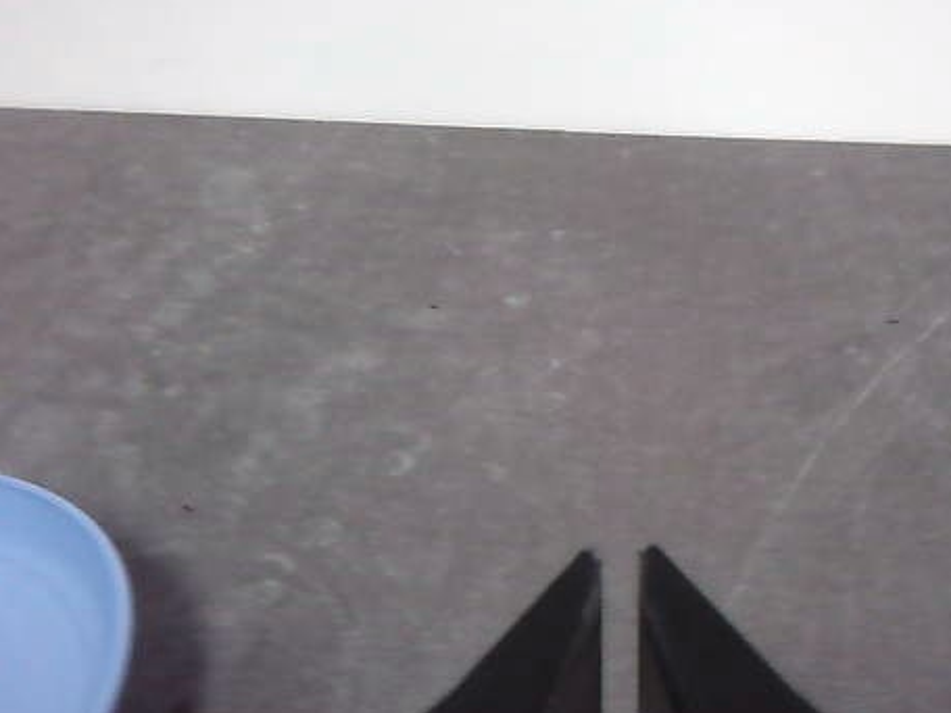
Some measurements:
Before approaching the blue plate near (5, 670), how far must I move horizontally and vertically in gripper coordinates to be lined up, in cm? left by 16.9 centimeters and down by 10.3 centimeters
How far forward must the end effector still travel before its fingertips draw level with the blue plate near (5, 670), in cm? 10.7 centimeters
